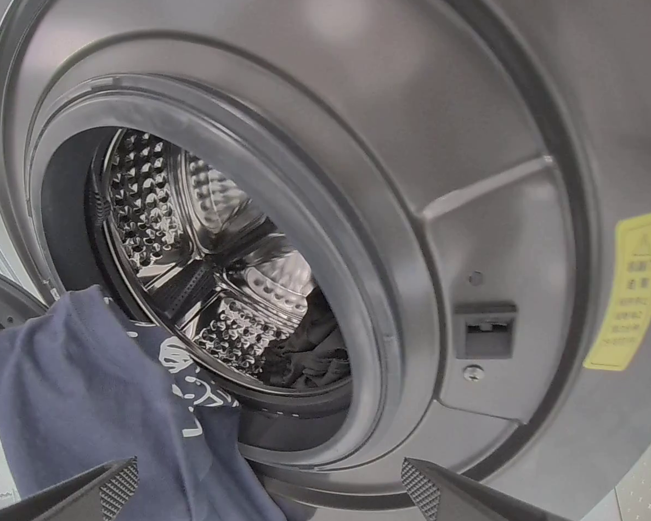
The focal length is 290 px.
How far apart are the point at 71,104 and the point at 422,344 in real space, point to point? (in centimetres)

19.7 centimetres.

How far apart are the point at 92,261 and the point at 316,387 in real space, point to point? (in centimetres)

27.7 centimetres.

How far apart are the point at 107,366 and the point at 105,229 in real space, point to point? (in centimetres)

17.2 centimetres.

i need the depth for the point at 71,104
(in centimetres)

10.1 centimetres.

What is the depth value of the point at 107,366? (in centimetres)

14.9 centimetres.

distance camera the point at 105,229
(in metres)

0.251 metres.

